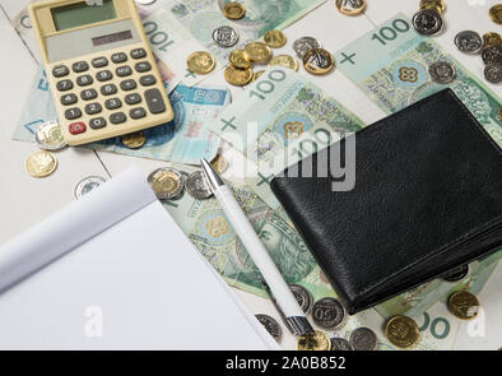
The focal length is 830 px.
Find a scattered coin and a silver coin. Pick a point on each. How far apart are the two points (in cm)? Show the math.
Scattered coin: pixel (166, 182), depth ≈ 51.1 cm
Silver coin: pixel (328, 312), depth ≈ 49.0 cm
Offset across the image ≈ 12.5 cm
Depth offset = 51.1 − 49.0 = 2.1 cm
Distance = √(offset across the image² + depth offset²) = √(12.5² + 2.1²) = 12.7 cm
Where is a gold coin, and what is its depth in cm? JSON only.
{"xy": [401, 332], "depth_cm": 48.7}
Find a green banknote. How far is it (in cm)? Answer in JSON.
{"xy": [412, 80], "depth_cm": 54.6}
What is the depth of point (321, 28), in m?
0.56
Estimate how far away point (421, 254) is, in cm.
46.1
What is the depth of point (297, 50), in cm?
55.3
